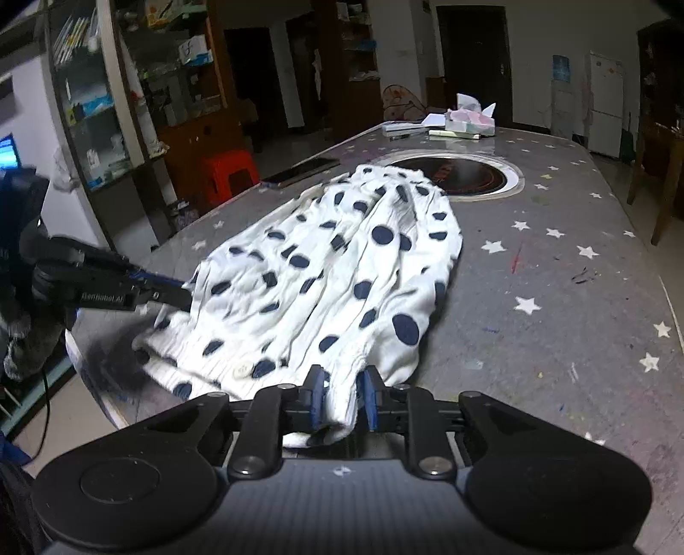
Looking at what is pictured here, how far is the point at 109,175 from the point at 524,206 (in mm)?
1821

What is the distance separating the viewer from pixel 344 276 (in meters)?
0.257

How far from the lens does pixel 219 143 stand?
207.3cm

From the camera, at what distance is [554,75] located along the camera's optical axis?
2827 mm

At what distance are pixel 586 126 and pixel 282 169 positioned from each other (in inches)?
159.41

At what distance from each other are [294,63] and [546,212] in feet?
16.604

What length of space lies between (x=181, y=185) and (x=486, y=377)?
2252 mm

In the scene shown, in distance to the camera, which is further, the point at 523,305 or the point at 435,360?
the point at 523,305

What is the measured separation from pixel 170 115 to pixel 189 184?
22.44 inches

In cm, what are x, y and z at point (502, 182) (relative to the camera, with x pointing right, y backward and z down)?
(27.8, -47.3, -19.6)

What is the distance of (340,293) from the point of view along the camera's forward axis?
0.809ft

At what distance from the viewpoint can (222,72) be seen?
6.240 ft

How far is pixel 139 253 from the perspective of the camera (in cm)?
173.6

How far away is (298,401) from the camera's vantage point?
0.095m

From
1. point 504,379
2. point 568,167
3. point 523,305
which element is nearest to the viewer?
point 504,379

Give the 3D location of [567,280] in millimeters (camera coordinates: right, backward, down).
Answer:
(223, -257, -15)

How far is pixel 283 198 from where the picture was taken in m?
0.518

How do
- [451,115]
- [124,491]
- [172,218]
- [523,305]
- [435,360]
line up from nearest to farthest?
[124,491], [435,360], [523,305], [451,115], [172,218]

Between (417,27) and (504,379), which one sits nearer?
(504,379)

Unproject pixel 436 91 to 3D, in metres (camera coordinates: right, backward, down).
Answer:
(1.322, -3.609, -2.849)

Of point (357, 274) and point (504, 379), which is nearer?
point (504, 379)

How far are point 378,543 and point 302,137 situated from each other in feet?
16.574

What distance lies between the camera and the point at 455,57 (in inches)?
138.22
